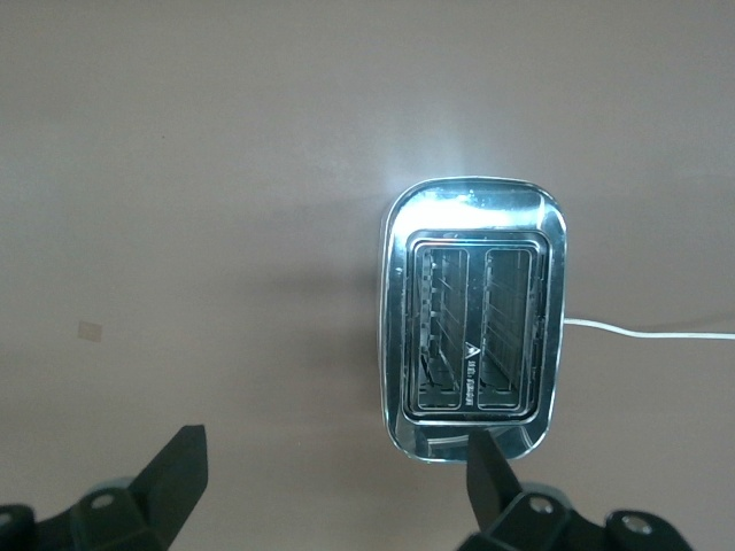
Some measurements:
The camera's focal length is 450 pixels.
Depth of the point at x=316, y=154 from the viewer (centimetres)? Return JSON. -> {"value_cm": 53.6}
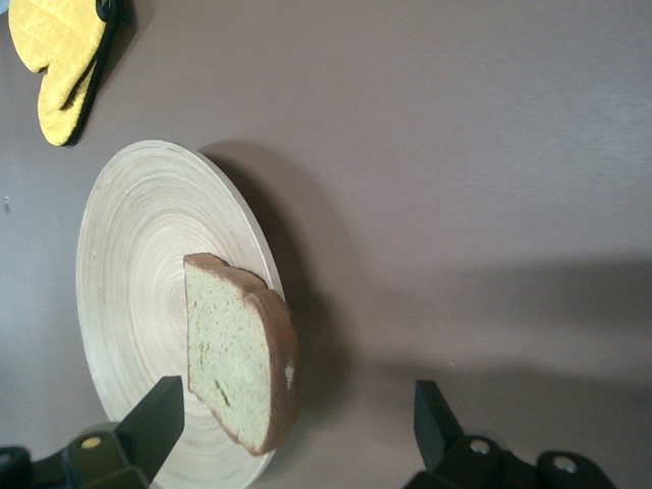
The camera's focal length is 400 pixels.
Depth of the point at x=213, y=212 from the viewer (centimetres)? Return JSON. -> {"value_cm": 30.4}
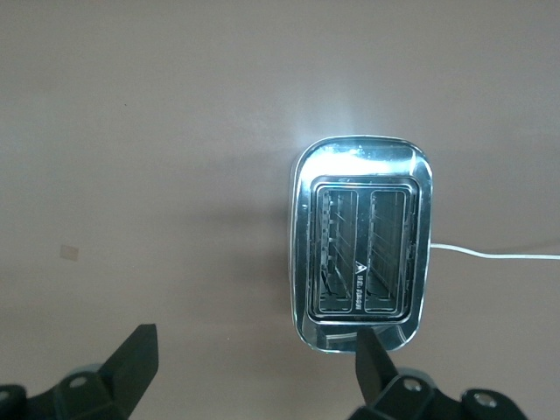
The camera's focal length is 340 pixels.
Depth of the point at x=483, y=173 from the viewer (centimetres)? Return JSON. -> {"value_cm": 55.1}
